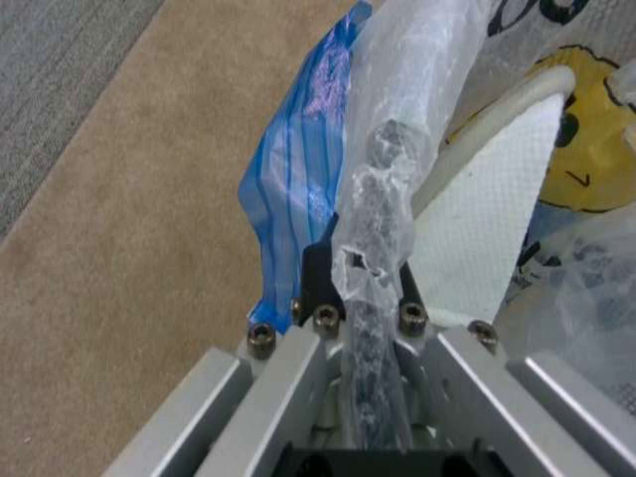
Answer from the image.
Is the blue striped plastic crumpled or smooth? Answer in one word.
Crumpled
I want to know how far the spot at column 585, row 270 is from the camera. Use cm. Tell me briefly.
18.9 cm or so.
What distance separates the plastic bag located at column 391, row 132 from the camera? Use cm. Tell me briefly.
11.1 cm from the camera.
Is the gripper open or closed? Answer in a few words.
Closed on clear plastic
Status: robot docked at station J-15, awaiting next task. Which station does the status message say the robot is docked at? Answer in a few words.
Station J-15
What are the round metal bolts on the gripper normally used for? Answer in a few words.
Fastening parts together
Camera distance of the spot at column 521, row 47? Use cm. Tell me briefly.
I'd estimate 15.5 cm.
Is it the spot at column 95, row 318 or the spot at column 611, row 279 that's farther from the camera? Tell me briefly.
Looks like the spot at column 95, row 318.
